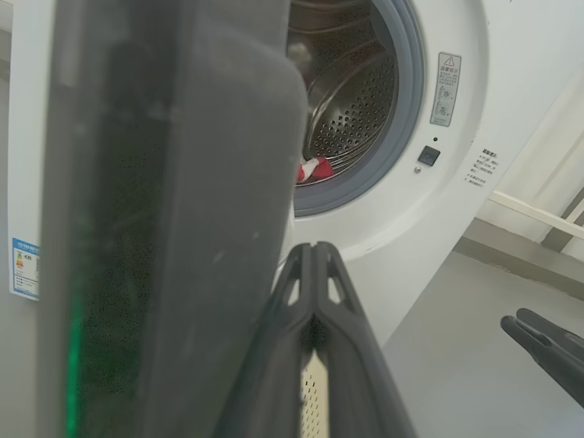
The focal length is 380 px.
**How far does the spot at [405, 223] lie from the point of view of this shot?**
Estimated at 19.4 in.

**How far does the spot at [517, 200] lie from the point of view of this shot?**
Estimated at 51.7 in.

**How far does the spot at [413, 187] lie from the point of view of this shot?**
Estimated at 18.6 in.

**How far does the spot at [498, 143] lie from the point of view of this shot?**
Estimated at 16.5 in.

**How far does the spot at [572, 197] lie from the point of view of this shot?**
Estimated at 52.3 in.

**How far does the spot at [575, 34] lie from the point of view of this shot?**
Estimated at 13.5 in.

